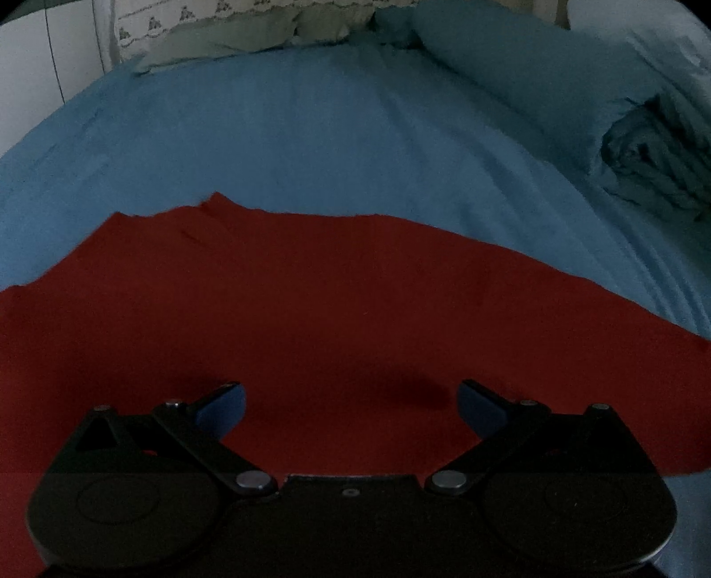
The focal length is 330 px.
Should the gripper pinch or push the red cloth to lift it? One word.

Pinch

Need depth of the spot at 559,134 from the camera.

Looks like 0.299 m.

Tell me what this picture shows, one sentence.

A black two-fingered gripper is over a red cloth spread on a blue-covered bed, with pillows and rolled bedding at the far end.

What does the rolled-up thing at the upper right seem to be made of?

It looks like soft fabric, probably bedding.

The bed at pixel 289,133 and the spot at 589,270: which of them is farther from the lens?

The bed at pixel 289,133 is deeper.

